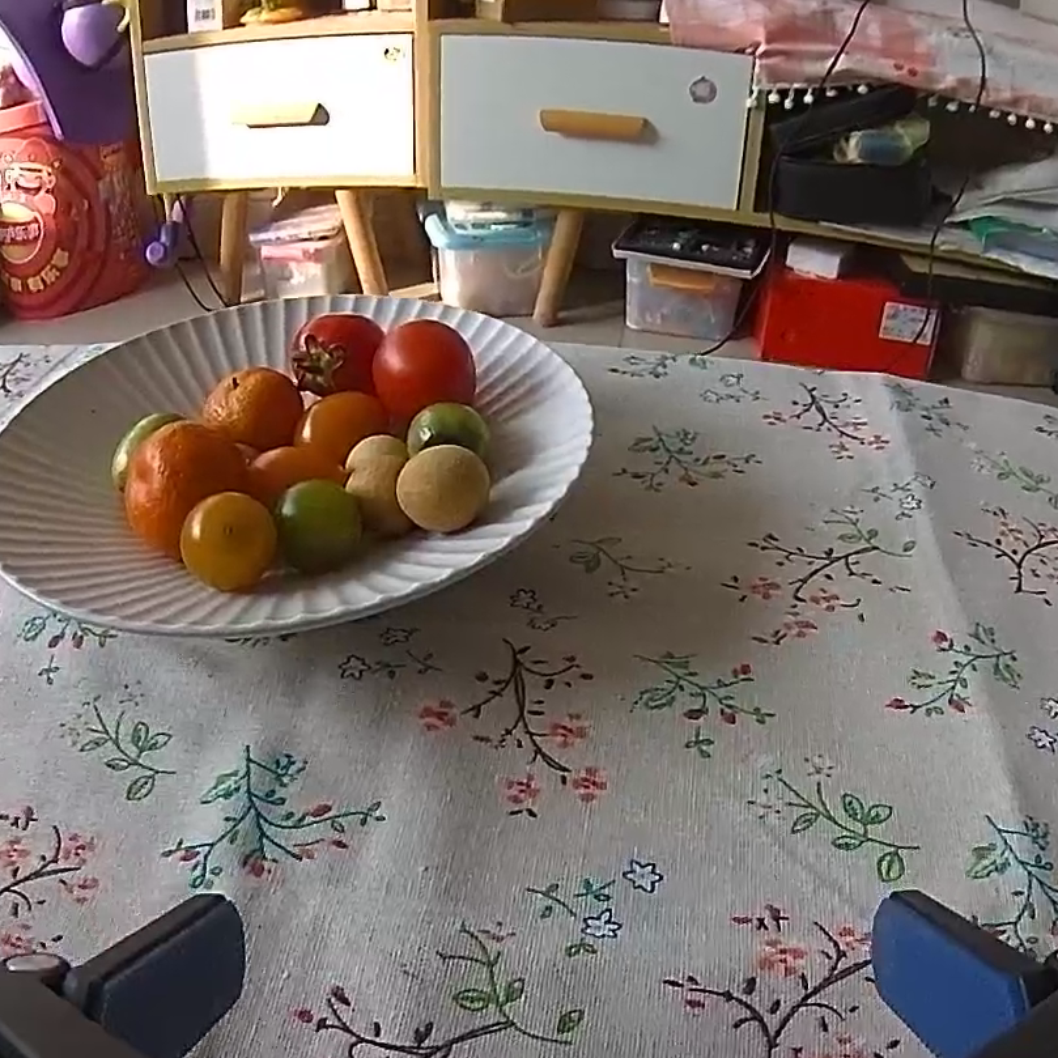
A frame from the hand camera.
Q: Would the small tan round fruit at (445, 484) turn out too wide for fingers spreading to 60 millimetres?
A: No.
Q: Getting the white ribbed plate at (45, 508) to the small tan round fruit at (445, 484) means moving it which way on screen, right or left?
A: Right.
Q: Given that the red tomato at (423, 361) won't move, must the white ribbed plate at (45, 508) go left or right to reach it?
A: Right.
